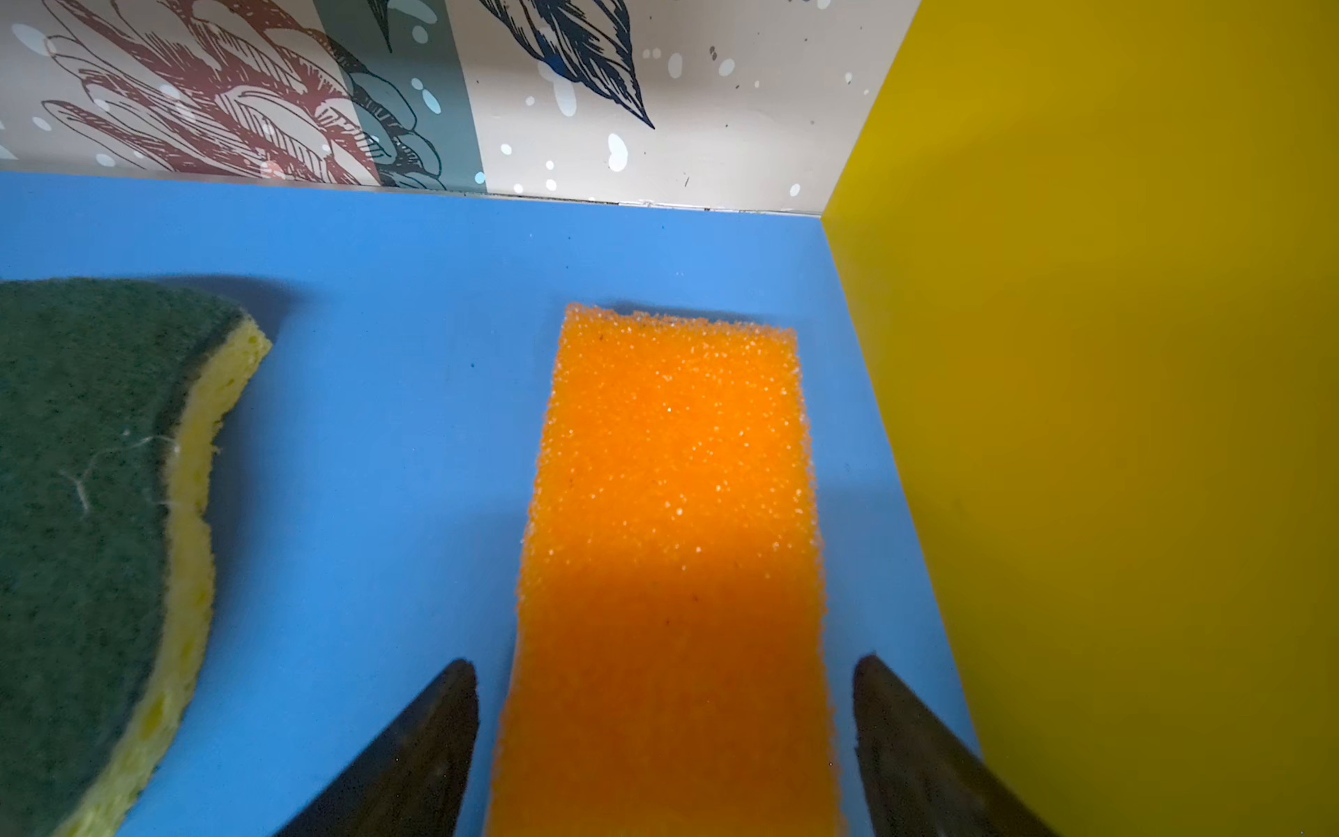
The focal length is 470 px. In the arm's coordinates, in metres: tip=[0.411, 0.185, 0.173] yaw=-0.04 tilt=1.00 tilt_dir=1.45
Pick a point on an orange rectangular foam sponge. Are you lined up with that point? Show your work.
Orange rectangular foam sponge: at (667, 716)
Where the gripper would land, going straight down: (663, 675)
Error right in the picture ≈ 0.000 m
Error up in the picture ≈ -0.007 m
Picture right, in the arm's axes = (cos(yaw), sin(yaw)) = (cos(-0.04), sin(-0.04)) = (0.999, -0.040)
Picture up, in the arm's axes = (-sin(yaw), cos(yaw)) = (0.040, 0.999)
Move = error right × picture right + error up × picture up = 0.000 × (0.999, -0.040) + (-0.007) × (0.040, 0.999) = (0.000, -0.007) m
Target = tip + move = (0.411, 0.185) + (0.000, -0.007) = (0.411, 0.178) m
Distance to move = √(0.000² + (-0.007)²) = 0.007 m
Lined up (within 0.02 m)? 0.007 < 0.02, so yes
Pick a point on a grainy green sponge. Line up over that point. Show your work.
Grainy green sponge: at (127, 361)
Where the gripper would land, going straight down: (663, 675)
Error right in the picture ≈ -0.122 m
Error up in the picture ≈ 0.058 m
Picture right, in the arm's axes = (cos(yaw), sin(yaw)) = (cos(-0.04), sin(-0.04)) = (0.999, -0.040)
Picture up, in the arm's axes = (-sin(yaw), cos(yaw)) = (0.040, 0.999)
Move = error right × picture right + error up × picture up = -0.122 × (0.999, -0.040) + 0.058 × (0.040, 0.999) = (-0.120, 0.063) m
Target = tip + move = (0.411, 0.185) + (-0.120, 0.063) = (0.291, 0.248) m
Distance to move = √((-0.120)² + 0.063²) = 0.136 m
Lined up already (within 0.02 m)? 0.136 ≥ 0.02, so no
